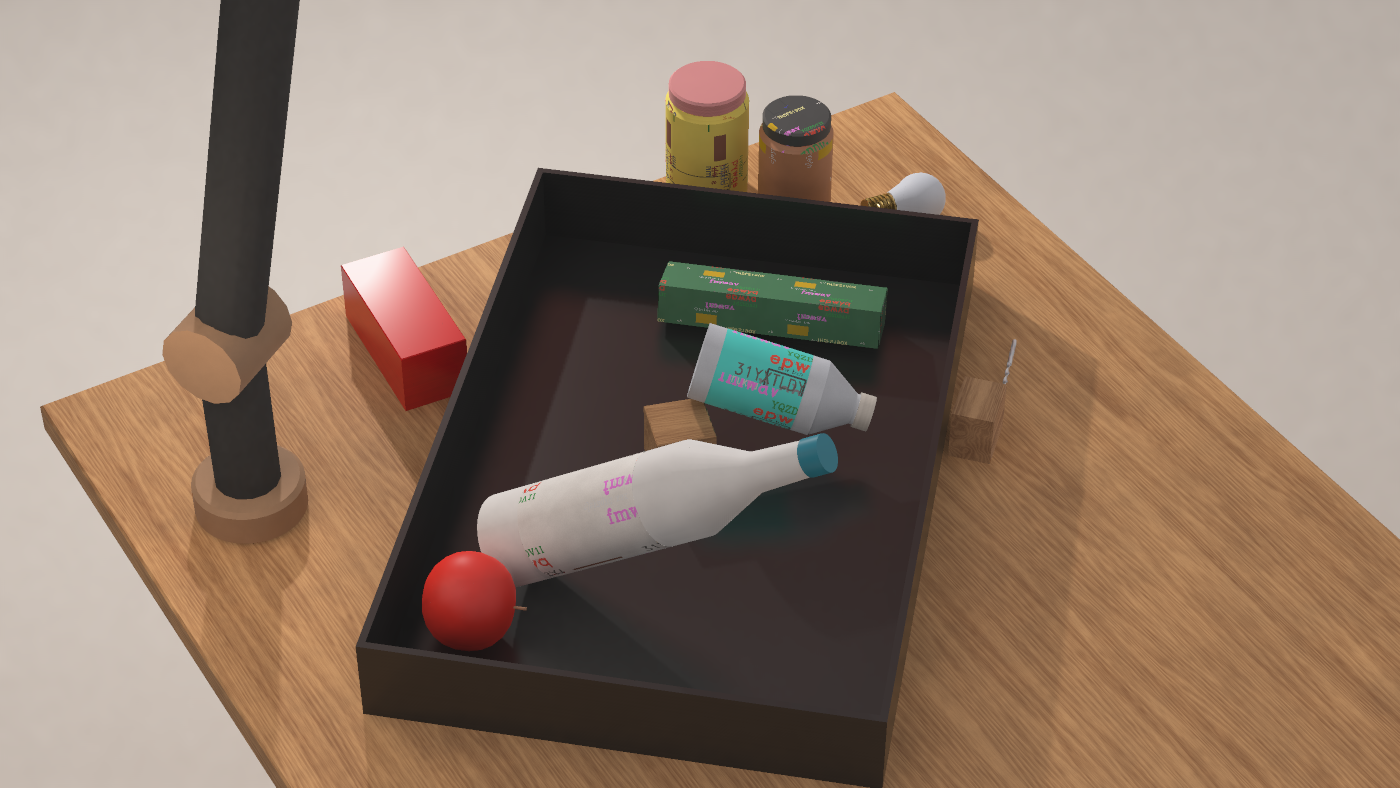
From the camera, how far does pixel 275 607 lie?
2.215m

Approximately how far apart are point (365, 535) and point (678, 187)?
0.453 metres

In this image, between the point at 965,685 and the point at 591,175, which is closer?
the point at 965,685

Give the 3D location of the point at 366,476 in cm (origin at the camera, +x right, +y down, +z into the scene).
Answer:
(-27.8, 6.9, 232.8)

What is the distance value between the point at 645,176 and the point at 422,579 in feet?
4.909

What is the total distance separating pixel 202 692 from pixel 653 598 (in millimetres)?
921

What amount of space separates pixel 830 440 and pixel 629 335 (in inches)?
16.65

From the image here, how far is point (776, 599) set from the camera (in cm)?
221.9

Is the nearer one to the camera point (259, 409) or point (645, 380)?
point (259, 409)

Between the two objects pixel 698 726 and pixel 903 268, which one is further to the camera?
pixel 903 268

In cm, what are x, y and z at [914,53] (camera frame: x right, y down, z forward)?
(29.8, -47.2, 386.9)

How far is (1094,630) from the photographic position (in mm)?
2199

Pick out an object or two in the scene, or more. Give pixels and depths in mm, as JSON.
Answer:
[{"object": "bottle", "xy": [637, 504], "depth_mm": 2112}]

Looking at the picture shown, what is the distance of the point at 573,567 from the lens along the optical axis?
7.126 ft

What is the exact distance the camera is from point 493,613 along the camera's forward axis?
213.3 cm

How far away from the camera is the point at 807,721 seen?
2.043m

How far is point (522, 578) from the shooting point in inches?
86.37

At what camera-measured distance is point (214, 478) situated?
7.443 ft
